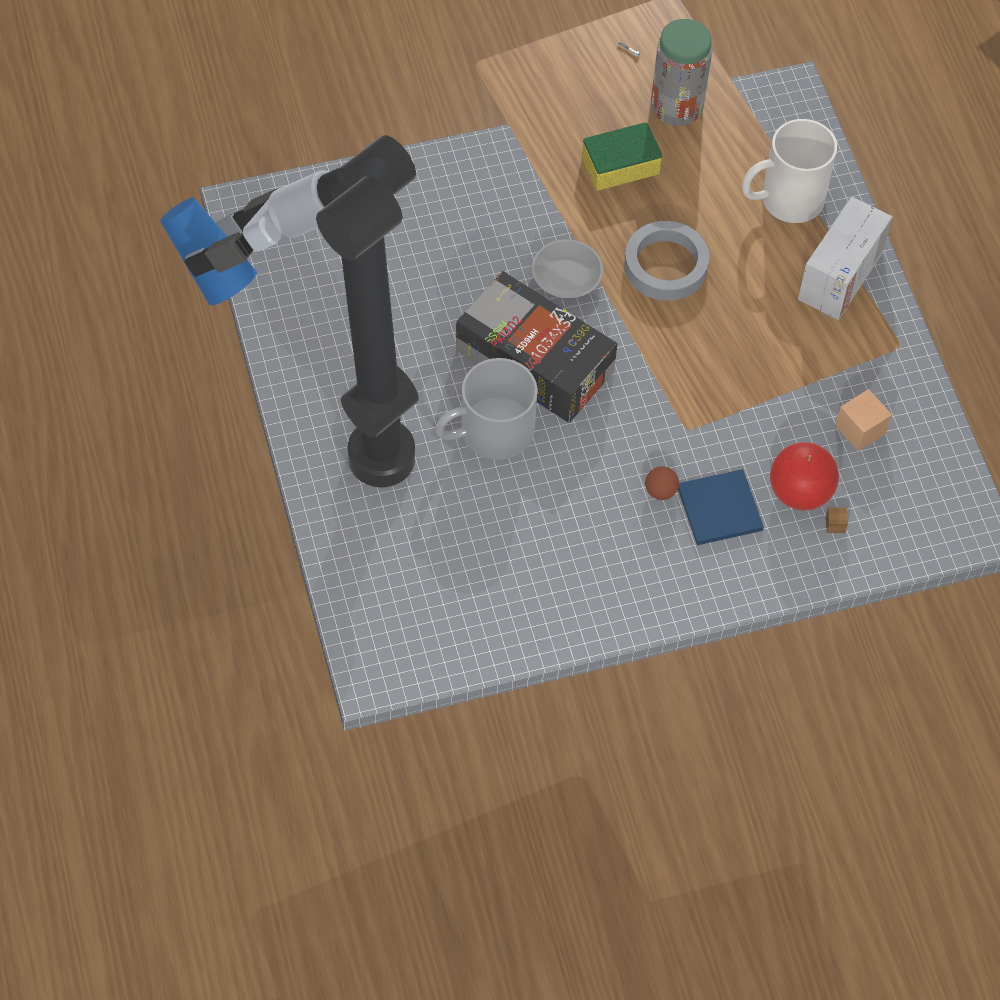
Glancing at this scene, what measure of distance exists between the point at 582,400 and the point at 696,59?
468 mm

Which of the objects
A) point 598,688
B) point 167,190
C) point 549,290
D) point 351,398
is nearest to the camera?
point 351,398

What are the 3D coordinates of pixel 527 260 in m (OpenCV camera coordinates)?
(0.034, -0.298, 3.076)

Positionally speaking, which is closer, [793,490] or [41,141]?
[793,490]

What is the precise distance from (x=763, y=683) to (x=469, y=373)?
91.6 centimetres

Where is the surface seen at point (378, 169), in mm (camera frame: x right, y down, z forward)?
(-131, -357, 2664)

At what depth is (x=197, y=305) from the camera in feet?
12.760

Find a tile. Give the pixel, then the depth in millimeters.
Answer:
(720, 507), 2899 millimeters

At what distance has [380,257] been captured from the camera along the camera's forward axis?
2567mm

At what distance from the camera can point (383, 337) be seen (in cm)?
267.8

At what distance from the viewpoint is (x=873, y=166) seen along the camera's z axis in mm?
4056

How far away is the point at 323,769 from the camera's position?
350.7 centimetres

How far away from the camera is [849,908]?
3.424 m

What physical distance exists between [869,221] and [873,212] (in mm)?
15

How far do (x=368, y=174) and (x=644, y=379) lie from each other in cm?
52.2

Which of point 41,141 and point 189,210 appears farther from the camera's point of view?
point 41,141

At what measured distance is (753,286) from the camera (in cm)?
306.5

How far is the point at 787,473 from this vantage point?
2858 millimetres
